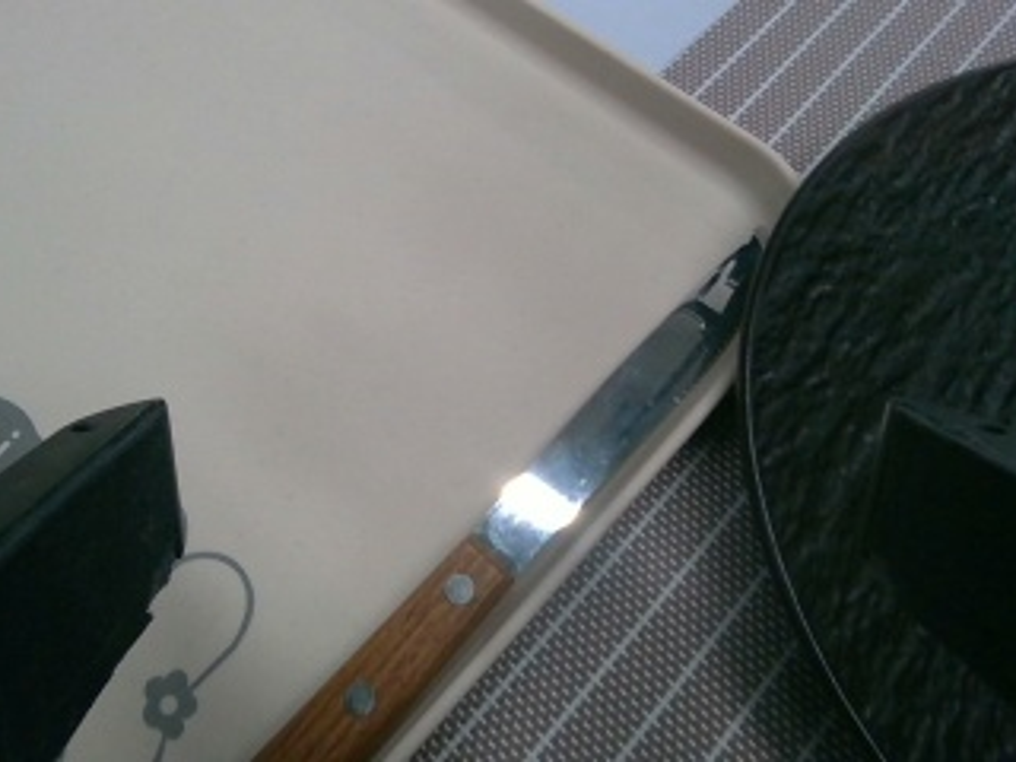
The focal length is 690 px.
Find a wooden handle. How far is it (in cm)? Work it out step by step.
Position in the image: (338, 728)
Edges: (364, 646), (417, 697)
Apparent size = sqrt((417 - 364)**2 + (697 - 646)**2) = 74 px
Real size ~ 1.4 cm
Depth = focal length * real size / apparent size = 690 * 1.4 / 74 = 13.1 cm
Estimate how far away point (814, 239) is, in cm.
15.4
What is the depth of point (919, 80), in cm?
19.8
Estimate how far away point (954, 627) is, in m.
0.08
